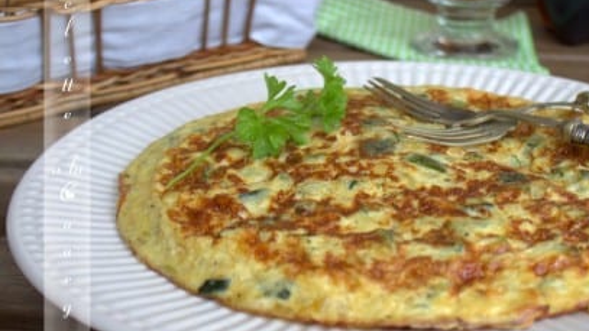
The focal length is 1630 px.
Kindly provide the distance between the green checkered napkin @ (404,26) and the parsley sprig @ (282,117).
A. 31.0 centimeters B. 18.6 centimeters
A.
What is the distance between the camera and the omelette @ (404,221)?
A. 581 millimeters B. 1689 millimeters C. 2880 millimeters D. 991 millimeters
A.
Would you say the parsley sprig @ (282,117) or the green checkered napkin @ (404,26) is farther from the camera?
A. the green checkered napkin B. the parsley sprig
A.
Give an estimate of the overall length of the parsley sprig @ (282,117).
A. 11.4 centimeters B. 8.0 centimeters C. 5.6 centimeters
B.
